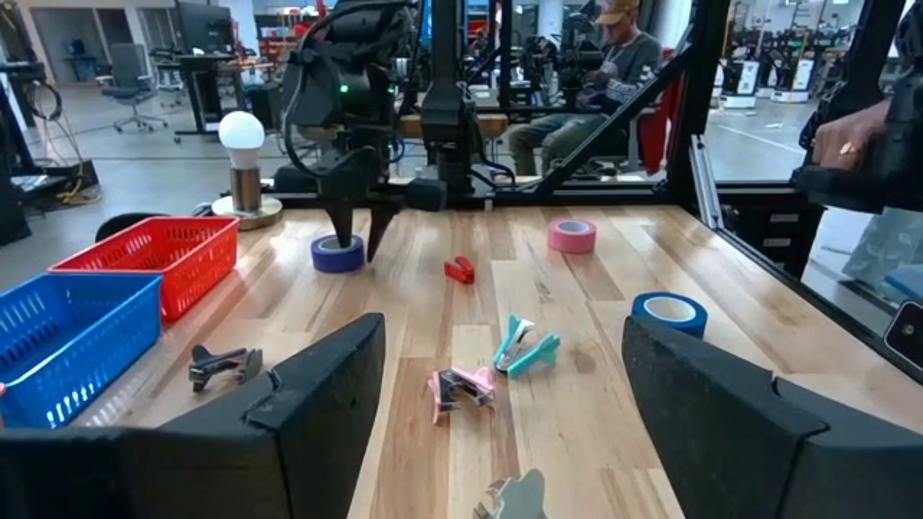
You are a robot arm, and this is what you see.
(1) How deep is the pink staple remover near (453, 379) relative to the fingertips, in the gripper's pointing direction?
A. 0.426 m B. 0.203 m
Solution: B
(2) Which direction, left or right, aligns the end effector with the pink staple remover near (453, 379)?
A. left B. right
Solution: A
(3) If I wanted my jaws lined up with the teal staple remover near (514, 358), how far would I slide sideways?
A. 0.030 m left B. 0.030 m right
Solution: B
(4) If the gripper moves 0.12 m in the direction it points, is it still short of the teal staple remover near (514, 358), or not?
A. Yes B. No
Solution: A
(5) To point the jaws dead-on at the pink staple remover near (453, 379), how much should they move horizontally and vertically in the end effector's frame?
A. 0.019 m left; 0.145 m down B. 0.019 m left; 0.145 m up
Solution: A
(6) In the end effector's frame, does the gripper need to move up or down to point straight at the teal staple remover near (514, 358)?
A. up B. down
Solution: B
